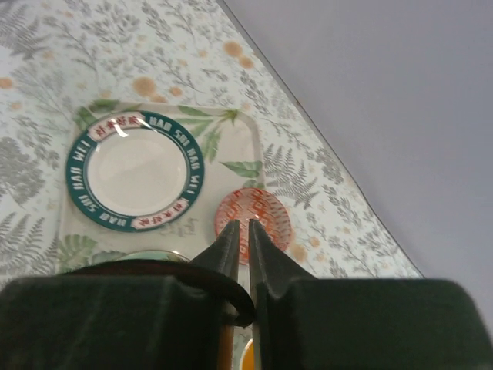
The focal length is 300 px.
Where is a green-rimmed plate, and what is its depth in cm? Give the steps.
Pixel: (134, 173)
Endpoints: (65, 171), (203, 171)
Size in pixels = 203 − 65 = 138 px
Actual size ≈ 19.8 cm
Distance from the camera = focal length × actual size ÷ size in pixels = 300 × 19.8 ÷ 138 = 43.0 cm
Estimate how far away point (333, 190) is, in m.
0.574
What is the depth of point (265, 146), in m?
0.565
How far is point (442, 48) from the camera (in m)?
0.385
